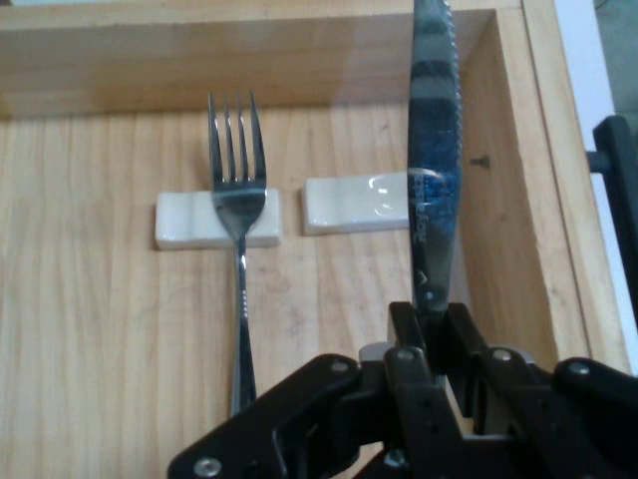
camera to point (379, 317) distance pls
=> 361 mm.
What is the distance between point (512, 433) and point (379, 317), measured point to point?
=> 246 mm.
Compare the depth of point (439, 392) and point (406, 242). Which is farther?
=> Point (406, 242).
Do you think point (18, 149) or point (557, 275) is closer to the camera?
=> Point (557, 275).
